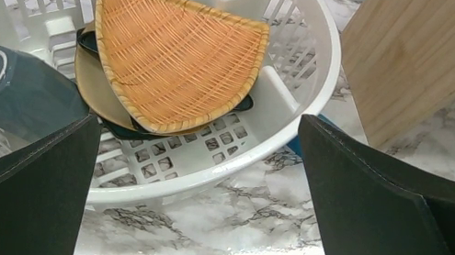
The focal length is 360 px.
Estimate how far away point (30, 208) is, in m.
0.094
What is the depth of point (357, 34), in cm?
55.1
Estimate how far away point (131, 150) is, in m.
0.449
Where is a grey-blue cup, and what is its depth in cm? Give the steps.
Location: (21, 94)
Edge pixels: (3, 127), (45, 63)
Size in pixels = √((45 − 3)² + (127 − 63)²) = 77 px
Physical size ≈ 7.3 cm
Distance from the camera = focal length × physical size / size in pixels = 360 × 7.3 / 77 = 34.1 cm
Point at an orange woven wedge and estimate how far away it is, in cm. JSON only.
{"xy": [180, 60], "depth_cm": 45.8}
